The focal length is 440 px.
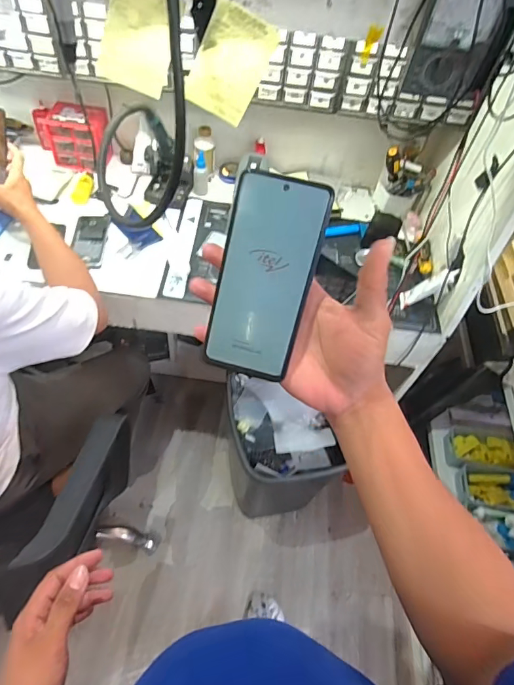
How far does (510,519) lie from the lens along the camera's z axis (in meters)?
1.14

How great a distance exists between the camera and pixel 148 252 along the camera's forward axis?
979 millimetres

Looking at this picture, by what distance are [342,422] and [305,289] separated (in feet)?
0.41

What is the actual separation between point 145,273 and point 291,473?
0.63 m

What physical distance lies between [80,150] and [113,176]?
0.322 ft

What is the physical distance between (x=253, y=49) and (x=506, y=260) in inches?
37.25

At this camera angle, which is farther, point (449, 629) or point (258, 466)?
point (258, 466)

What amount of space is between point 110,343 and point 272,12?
120.8 cm

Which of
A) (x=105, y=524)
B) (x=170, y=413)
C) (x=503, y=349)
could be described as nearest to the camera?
(x=503, y=349)

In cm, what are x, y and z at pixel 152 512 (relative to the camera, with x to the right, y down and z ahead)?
(-34.6, 56.6, 140.5)

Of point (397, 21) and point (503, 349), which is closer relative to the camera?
point (397, 21)

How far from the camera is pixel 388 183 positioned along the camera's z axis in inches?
43.34

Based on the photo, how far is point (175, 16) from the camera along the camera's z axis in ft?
1.79

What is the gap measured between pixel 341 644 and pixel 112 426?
1000 mm

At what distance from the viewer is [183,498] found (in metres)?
1.44

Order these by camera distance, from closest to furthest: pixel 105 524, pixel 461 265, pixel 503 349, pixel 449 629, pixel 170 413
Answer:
pixel 449 629 → pixel 461 265 → pixel 503 349 → pixel 105 524 → pixel 170 413

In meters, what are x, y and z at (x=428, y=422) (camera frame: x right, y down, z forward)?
(0.509, 0.241, 1.317)

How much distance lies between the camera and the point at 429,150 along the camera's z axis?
1141 millimetres

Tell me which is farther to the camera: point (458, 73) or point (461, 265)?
point (461, 265)

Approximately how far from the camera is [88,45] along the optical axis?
0.87m

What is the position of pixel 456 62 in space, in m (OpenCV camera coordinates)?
(0.290, -0.409, 0.668)

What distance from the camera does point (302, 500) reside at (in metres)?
1.45

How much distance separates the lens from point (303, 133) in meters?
1.16
